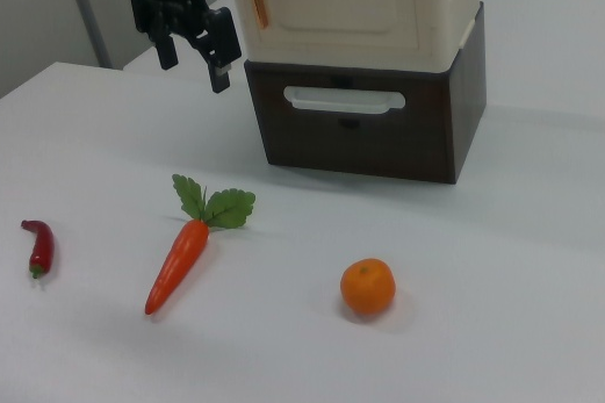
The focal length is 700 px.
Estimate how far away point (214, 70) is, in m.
0.793
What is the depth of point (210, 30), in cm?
74.9
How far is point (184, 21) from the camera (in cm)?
77.0
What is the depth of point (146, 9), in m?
0.825
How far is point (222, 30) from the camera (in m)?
0.761
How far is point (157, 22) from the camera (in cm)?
79.9
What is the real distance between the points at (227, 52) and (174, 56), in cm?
12.1
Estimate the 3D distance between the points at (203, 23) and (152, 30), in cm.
8.1
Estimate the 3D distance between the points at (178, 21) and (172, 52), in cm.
9.8
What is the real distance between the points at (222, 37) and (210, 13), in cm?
2.9
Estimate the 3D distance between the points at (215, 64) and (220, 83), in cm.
2.5
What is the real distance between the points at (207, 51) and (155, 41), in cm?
9.5
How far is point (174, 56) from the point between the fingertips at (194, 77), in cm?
4.5
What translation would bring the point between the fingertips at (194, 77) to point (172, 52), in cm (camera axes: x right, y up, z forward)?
-3.1, 3.1, 1.7
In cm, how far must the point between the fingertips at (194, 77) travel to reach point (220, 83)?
5.7
